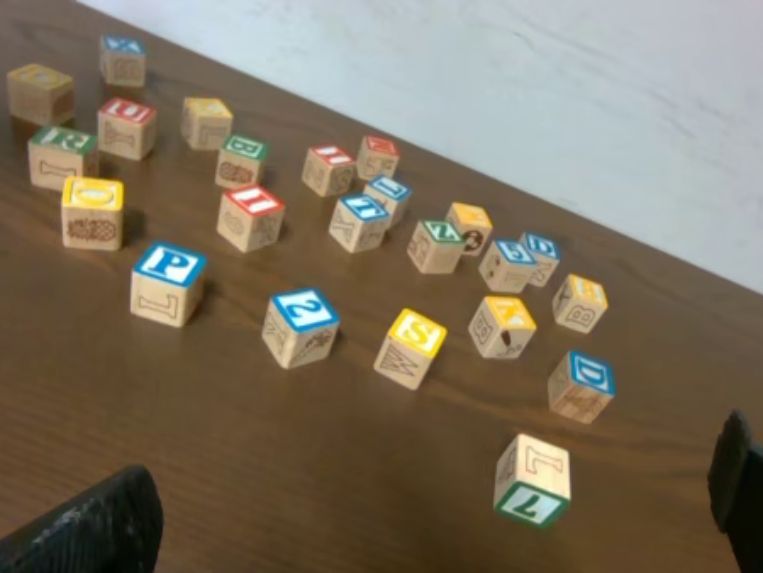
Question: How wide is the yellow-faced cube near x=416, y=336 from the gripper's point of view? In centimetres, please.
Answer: 2.8 centimetres.

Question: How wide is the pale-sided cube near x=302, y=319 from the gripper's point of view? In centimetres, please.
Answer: 4.4 centimetres.

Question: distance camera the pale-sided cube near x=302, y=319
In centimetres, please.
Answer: 29.7 centimetres.

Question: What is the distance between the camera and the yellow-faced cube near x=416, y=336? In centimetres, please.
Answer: 31.9 centimetres.

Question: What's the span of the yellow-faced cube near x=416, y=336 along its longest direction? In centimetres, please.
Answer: 4.1 centimetres.

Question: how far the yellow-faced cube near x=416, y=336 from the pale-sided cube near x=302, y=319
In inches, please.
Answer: 2.6 inches.

